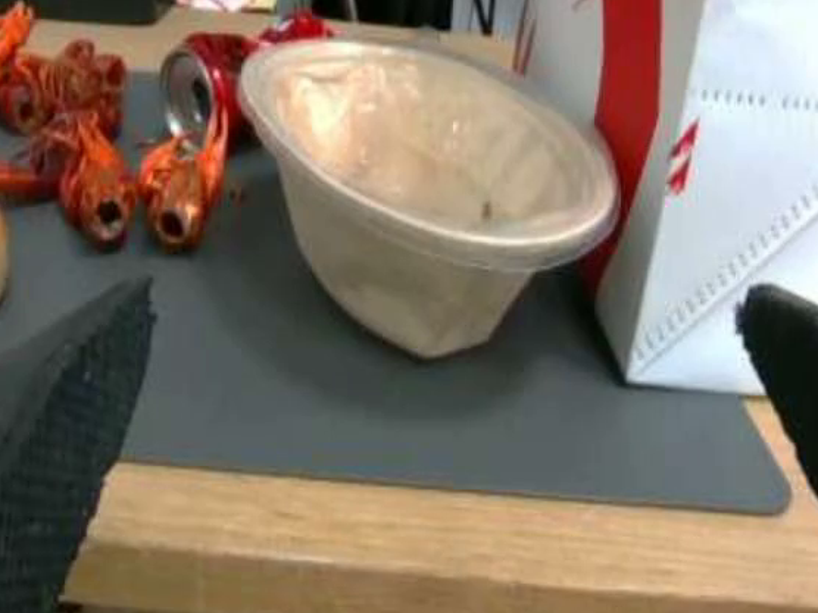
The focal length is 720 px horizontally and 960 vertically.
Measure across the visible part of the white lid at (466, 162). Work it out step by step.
Actual size ~ 17.0 cm
Edges: (240, 87), (616, 212)
Apparent size = sqrt((616 - 240)**2 + (212 - 87)**2) = 396 px
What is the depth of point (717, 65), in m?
0.25
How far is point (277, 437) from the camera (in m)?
0.27
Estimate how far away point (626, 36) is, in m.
0.30
